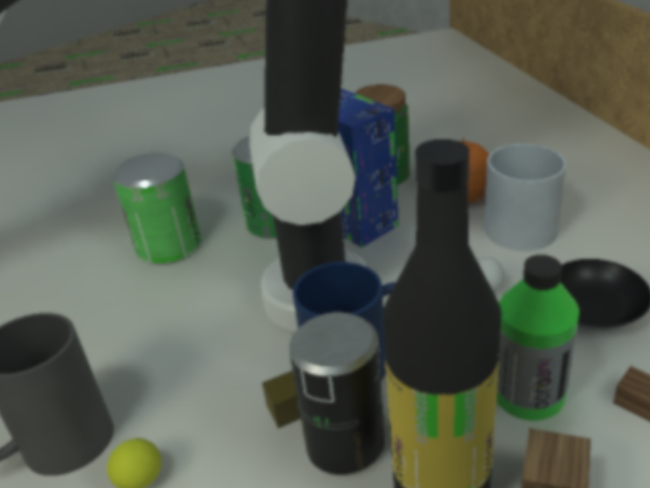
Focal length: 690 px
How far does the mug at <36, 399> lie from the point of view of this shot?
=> 554 mm.
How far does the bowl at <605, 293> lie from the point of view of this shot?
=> 699 mm.
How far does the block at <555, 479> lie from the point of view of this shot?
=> 479 mm.
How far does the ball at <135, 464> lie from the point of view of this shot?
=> 558 mm.
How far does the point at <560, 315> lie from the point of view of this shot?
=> 524 mm.
